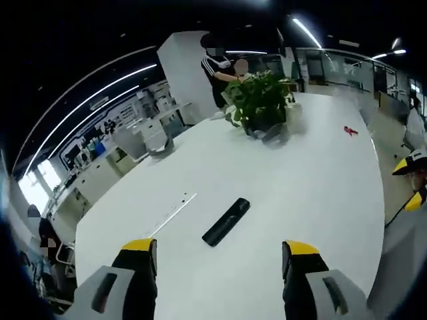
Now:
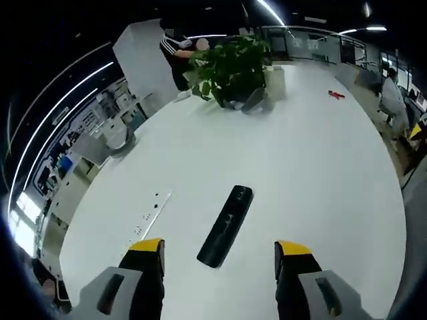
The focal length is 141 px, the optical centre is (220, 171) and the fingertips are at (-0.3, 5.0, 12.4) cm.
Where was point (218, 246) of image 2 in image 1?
[218, 233]
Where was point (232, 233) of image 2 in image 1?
[229, 227]
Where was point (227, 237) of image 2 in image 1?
[225, 229]
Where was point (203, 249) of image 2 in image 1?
[208, 232]
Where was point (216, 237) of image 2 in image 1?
[218, 227]
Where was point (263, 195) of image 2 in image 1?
[260, 208]
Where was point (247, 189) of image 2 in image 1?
[247, 202]
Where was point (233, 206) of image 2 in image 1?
[234, 210]
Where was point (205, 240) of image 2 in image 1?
[211, 227]
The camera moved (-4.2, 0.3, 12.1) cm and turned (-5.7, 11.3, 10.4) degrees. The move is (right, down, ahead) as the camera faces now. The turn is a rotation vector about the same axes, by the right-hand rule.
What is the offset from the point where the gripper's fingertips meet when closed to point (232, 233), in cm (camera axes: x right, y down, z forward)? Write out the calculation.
Same point in image 1: (229, 227)
Lens distortion: small
Corrected for the turn = (229, 227) rotated by (5.7, -11.3, -10.4) degrees = (210, 211)
Disparity in x = 210 − 232 = -22 px
Pixels from centre = 210 − 220 = -10 px
Depth = (focal length × move right − pixels from centre × move ahead) / disparity = (141 × (-4.2) − (-10) × 12.1) / (-22) = (-592.2 − (-121)) / (-22) = -471.2 / (-22) = 21.4 cm
Right of the camera ≈ 1.9 cm
Down from the camera ≈ 10.1 cm
Offset = (right, down, depth) − fingertips = (1.9, 10.1, 21.4) − (-0.3, 5.0, 12.4) = (2.2, 5.1, 9.0) cm
Between the fingers? no
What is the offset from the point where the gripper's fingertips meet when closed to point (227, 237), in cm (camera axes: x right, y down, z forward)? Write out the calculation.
Same point in image 1: (225, 229)
Lens distortion: small
Corrected for the turn = (225, 229) rotated by (5.7, -11.3, -10.4) degrees = (206, 214)
Disparity in y = 214 − 237 = -23 px
Pixels from centre = 214 − 171 = 43 px
Depth = (focal length × move down − pixels from centre × move ahead) / disparity = (141 × 0.3 − 43 × 12.1) / (-23) = (42.3 − 520.3) / (-23) = -478 / (-23) = 20.8 cm
Right of the camera ≈ 1.0 cm
Down from the camera ≈ 10.6 cm
Offset = (right, down, depth) − fingertips = (1.0, 10.6, 20.8) − (-0.3, 5.0, 12.4) = (1.3, 5.6, 8.4) cm
Between the fingers? no
